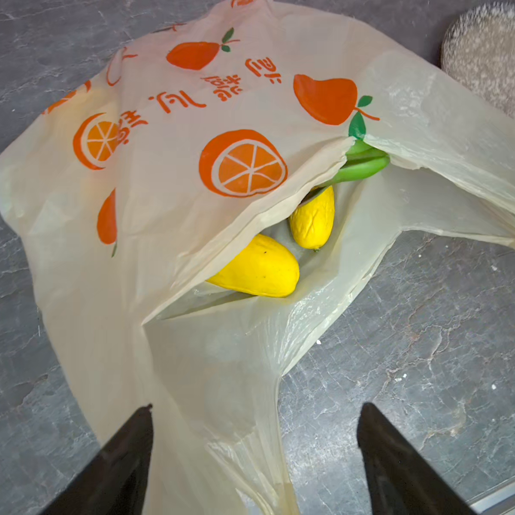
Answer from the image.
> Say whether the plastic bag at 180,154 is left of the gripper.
Yes
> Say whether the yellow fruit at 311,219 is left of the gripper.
No
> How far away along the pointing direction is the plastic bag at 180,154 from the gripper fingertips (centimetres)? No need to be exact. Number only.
12
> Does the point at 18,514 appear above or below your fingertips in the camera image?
Below
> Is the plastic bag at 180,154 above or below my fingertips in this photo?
Above
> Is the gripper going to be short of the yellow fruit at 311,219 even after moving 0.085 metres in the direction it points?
Yes
